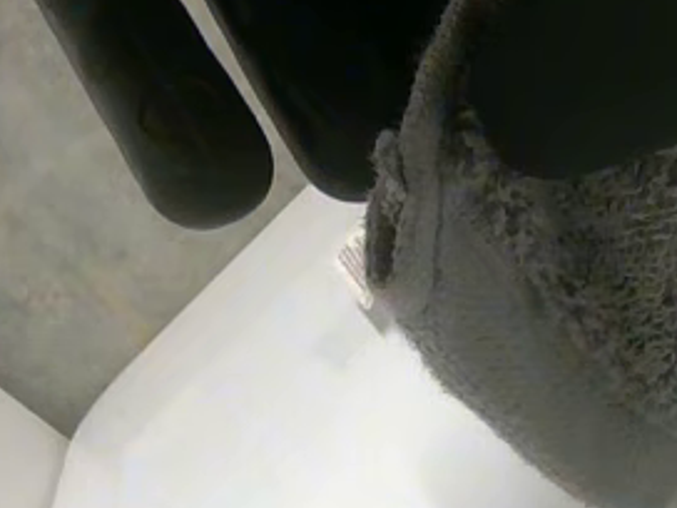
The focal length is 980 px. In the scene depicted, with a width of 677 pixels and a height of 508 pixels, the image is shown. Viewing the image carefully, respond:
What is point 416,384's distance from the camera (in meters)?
0.335

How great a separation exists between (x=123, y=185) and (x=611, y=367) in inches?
20.94

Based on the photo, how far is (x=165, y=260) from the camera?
68.3cm

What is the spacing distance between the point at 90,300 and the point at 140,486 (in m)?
0.221

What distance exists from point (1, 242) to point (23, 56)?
0.122 m

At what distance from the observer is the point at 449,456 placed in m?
0.287

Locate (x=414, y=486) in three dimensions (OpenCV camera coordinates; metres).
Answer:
(0.023, 0.068, 0.290)

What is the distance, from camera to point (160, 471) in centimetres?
48.2

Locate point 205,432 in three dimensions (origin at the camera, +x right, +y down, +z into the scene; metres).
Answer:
(-0.060, 0.083, 0.471)

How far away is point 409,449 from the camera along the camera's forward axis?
0.308m

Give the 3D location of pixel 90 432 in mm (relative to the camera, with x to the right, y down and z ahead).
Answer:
(-153, 111, 643)

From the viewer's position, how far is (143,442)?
21.14 inches

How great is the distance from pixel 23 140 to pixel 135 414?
0.195 metres

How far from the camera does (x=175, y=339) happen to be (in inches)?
25.26

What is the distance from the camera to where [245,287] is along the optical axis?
60.3 centimetres

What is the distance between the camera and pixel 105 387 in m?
0.699
